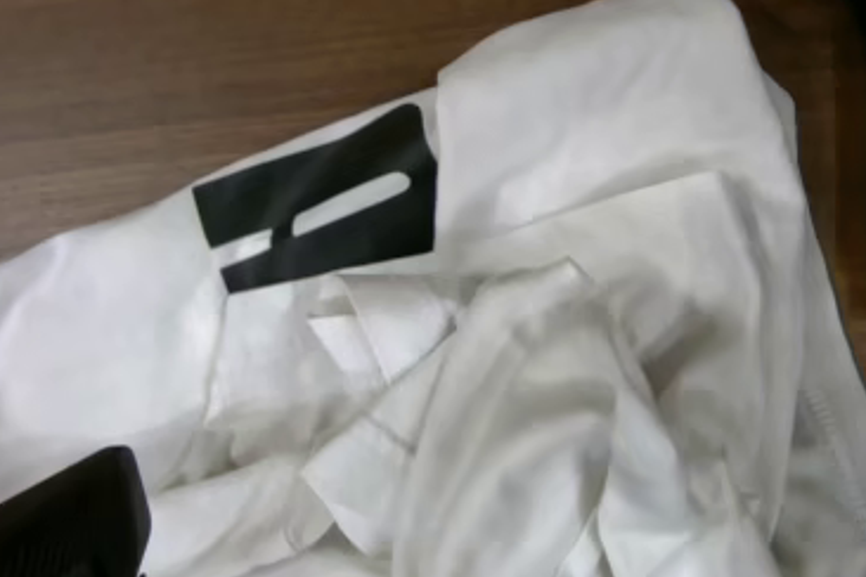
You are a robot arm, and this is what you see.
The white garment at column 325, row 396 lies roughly 15.9 cm from the fingertips.
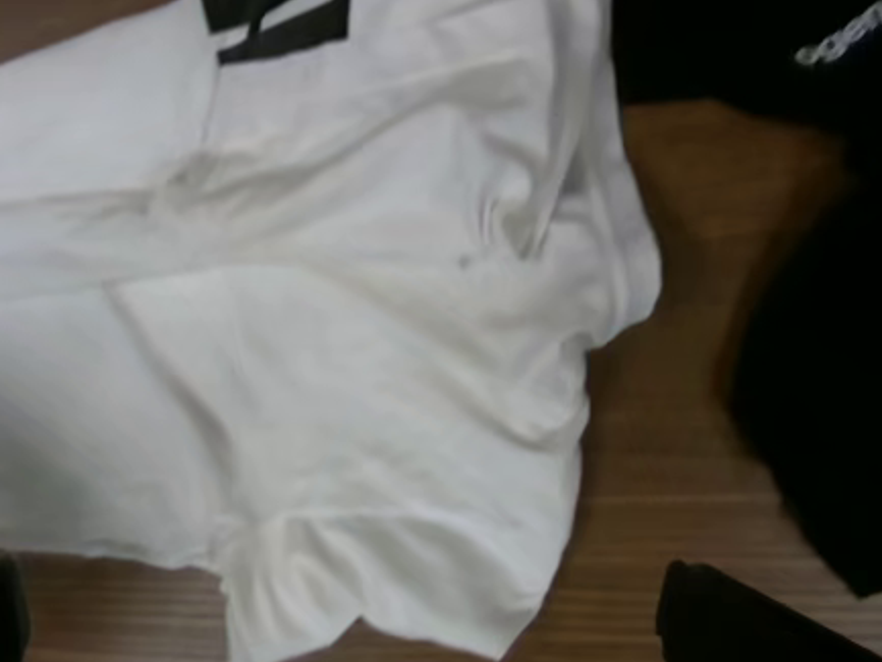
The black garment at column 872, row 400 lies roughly 26.1 cm from the fingertips.
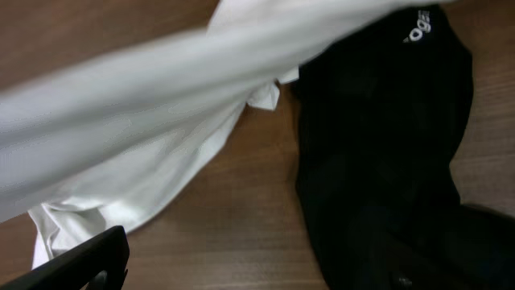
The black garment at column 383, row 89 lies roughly 16.8 cm from the fingertips.
